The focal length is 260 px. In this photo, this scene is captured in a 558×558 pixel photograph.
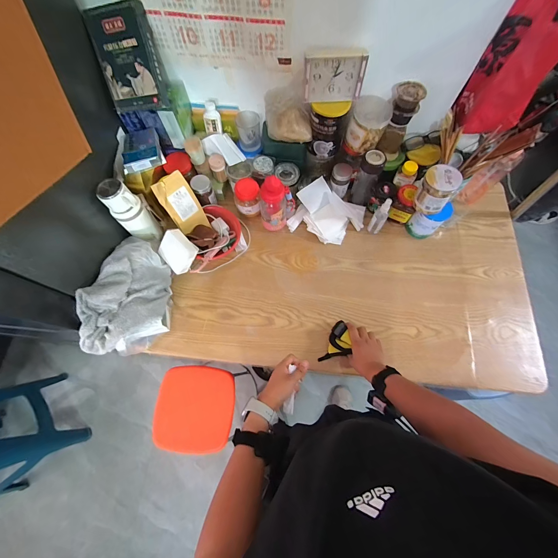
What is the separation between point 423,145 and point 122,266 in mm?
900

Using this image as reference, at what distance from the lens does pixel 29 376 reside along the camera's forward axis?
1.391 metres

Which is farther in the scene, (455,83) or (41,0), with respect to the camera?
(455,83)

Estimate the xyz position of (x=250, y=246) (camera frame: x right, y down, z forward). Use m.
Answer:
(-0.089, -0.102, 0.832)

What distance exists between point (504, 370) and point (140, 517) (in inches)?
60.66

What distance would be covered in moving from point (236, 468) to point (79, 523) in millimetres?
1389

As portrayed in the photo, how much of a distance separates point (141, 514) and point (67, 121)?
152.7cm

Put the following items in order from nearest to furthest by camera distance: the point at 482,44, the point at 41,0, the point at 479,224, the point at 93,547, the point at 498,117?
the point at 41,0
the point at 482,44
the point at 498,117
the point at 479,224
the point at 93,547

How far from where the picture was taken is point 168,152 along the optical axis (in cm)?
79.4

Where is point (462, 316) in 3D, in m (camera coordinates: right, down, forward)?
(0.531, 0.109, 0.760)

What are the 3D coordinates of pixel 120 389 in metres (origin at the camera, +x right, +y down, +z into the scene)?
(-0.810, 0.567, 1.346)

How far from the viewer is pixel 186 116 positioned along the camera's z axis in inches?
29.02

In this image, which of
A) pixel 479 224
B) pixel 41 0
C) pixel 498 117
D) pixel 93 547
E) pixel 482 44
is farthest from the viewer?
pixel 93 547

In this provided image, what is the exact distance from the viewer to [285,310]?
0.766 meters

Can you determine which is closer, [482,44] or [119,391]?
[482,44]

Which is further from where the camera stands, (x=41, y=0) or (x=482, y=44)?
(x=482, y=44)

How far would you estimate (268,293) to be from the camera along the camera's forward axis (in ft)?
2.560

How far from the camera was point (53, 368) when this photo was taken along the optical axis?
1.426 m

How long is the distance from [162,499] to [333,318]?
1195 mm

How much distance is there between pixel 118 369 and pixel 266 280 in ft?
3.614

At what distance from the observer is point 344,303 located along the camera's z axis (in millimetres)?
770

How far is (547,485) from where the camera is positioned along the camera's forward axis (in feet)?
0.694

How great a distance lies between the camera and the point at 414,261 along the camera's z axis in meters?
0.813
